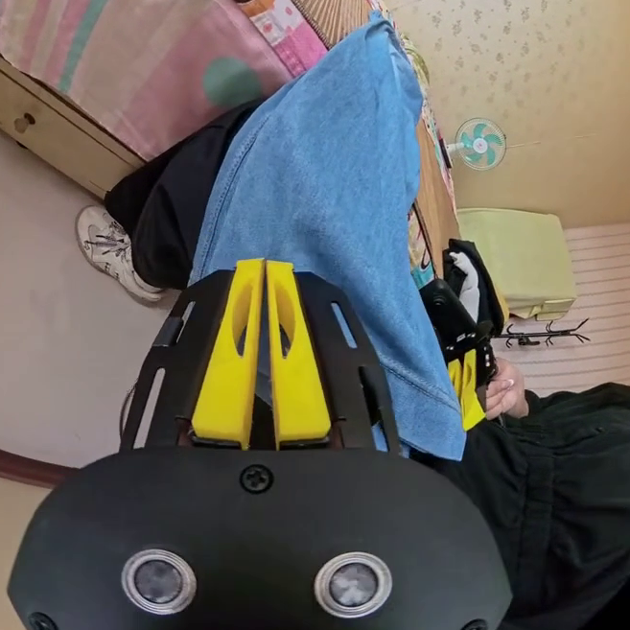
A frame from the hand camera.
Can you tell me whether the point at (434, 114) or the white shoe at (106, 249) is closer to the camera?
The white shoe at (106, 249).

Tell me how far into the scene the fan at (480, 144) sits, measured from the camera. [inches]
58.2 inches.

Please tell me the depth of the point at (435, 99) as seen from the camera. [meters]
1.460 meters.

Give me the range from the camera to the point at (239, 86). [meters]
0.201 meters.

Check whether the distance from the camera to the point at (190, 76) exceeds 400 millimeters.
Nope.

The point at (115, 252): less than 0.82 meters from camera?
Yep.

